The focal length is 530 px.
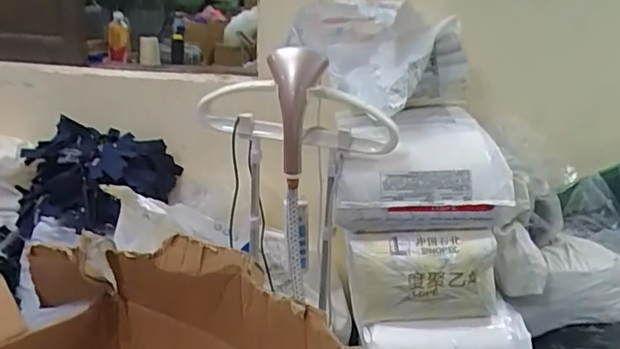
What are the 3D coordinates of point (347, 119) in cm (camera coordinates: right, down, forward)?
(9.9, -14.2, 139.2)

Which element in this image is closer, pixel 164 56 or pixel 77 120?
pixel 77 120

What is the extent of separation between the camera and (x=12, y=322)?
86.5cm

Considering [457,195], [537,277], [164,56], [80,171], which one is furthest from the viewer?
[164,56]

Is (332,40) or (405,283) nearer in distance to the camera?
(405,283)

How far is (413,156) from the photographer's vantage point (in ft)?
3.703

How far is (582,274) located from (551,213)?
17.5 cm

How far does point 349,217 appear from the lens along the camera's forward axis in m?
1.137

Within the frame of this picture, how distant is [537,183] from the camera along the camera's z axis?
130.5cm

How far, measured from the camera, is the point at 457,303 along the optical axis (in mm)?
1176

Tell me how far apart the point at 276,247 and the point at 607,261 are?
848 mm

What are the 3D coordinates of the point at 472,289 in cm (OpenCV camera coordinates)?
(35.3, 24.9, 116.0)

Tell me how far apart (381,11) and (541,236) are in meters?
0.717

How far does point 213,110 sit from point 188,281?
0.407m

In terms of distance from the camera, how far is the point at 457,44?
47.17 inches

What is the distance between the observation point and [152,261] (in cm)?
89.5

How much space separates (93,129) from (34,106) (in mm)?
164

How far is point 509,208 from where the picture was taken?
1119 mm

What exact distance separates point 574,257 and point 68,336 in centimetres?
114.0

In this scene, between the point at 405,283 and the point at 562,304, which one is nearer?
the point at 405,283

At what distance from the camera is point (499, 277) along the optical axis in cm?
124.7

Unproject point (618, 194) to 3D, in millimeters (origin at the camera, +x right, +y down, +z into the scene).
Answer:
(830, 54, 1437)

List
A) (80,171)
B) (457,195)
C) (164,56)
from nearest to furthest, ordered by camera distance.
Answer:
(457,195) → (80,171) → (164,56)
